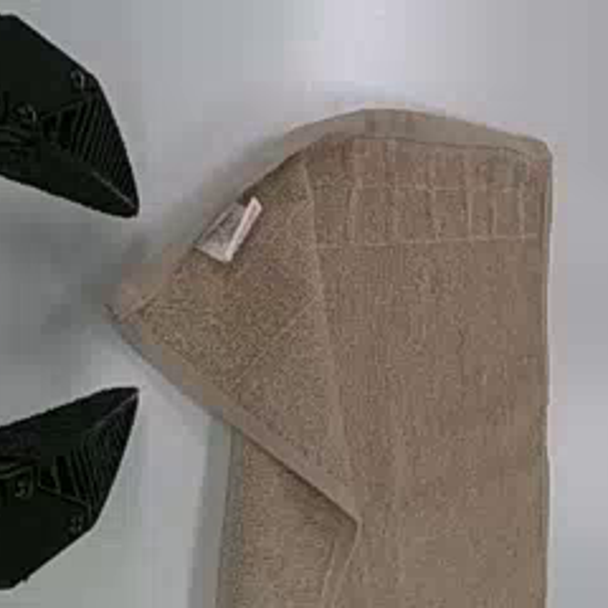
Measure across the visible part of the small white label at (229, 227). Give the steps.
True span ≈ 3.2 cm
Edges: (210, 257), (249, 198)
Span in the image = √((249 - 210)² + (257 - 198)²) = 71 px
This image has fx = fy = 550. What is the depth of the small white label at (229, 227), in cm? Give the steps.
Distance from the camera = focal length · true span / span in the image = 550 · 3.2 / 71 = 24.8 cm
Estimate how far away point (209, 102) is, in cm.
23.2
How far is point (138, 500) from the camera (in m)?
0.22
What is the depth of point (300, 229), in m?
0.25
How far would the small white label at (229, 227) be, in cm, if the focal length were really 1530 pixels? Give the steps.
Distance from the camera = focal length · true span / span in the image = 1530 · 3.2 / 71 = 69.0 cm
